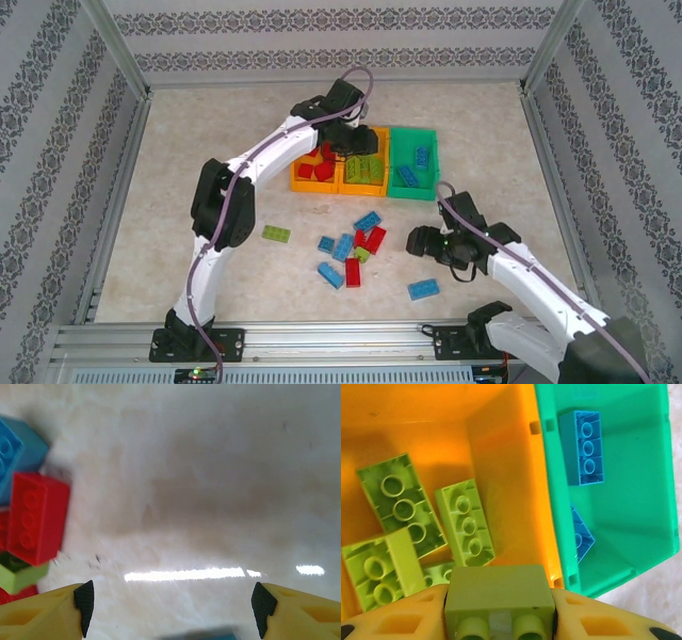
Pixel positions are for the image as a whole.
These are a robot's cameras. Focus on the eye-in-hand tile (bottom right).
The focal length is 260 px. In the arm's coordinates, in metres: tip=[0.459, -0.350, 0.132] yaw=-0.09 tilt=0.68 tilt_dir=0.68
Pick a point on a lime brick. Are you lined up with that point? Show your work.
Lime brick: pixel (497, 590)
Where the gripper would land if lowered vertically: (501, 599)
Offset right in the picture ≈ -0.009 m
Offset up in the picture ≈ 0.009 m
Picture right, in the arm's axes = (cos(yaw), sin(yaw)) = (cos(-0.09), sin(-0.09)) = (0.996, -0.090)
Picture up, in the arm's axes = (-sin(yaw), cos(yaw)) = (0.090, 0.996)
Move = offset right · picture right + offset up · picture up = -0.009 · (0.996, -0.090) + 0.009 · (0.090, 0.996) = (-0.008, 0.010) m
New position = tip + move = (0.459, -0.350) + (-0.008, 0.010) = (0.451, -0.340) m
Distance to move = √((-0.008)² + 0.010²) = 0.013 m
Lined up (within 0.02 m)? 0.013 < 0.02, so yes
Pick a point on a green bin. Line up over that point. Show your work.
Green bin: pixel (635, 536)
Where the gripper would land if lowered vertically: (501, 599)
Offset right in the picture ≈ 0.171 m
Offset up in the picture ≈ 0.007 m
Picture right, in the arm's axes = (cos(yaw), sin(yaw)) = (cos(-0.09), sin(-0.09)) = (0.996, -0.090)
Picture up, in the arm's axes = (-sin(yaw), cos(yaw)) = (0.090, 0.996)
Move = offset right · picture right + offset up · picture up = 0.171 · (0.996, -0.090) + 0.007 · (0.090, 0.996) = (0.171, -0.008) m
New position = tip + move = (0.459, -0.350) + (0.171, -0.008) = (0.630, -0.358) m
Distance to move = √(0.171² + (-0.008)²) = 0.171 m
Lined up before the move (within 0.02 m)? 0.171 ≥ 0.02, so no
